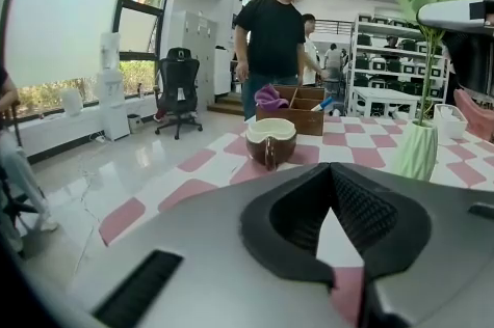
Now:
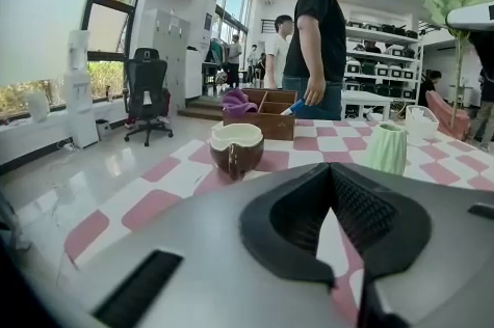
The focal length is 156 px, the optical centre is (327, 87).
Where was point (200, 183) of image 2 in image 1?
[235, 173]
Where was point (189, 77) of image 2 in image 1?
[218, 74]
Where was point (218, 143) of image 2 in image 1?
[254, 136]
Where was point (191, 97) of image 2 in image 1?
[220, 93]
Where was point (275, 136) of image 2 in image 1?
[305, 131]
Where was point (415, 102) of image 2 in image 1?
[443, 101]
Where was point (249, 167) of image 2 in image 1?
[282, 160]
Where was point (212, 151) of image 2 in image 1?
[248, 143]
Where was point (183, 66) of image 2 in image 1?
[212, 65]
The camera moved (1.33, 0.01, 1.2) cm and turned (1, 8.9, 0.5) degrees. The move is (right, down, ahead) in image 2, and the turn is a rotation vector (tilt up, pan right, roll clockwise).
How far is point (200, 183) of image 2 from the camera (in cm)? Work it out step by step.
Match in image 1: (235, 173)
Lens distortion: too large to triangulate
Depth by eye ≈ 18.4 cm
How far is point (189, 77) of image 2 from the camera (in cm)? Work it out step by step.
Match in image 1: (218, 74)
Lens distortion: too large to triangulate
Depth by eye ≈ 258.4 cm
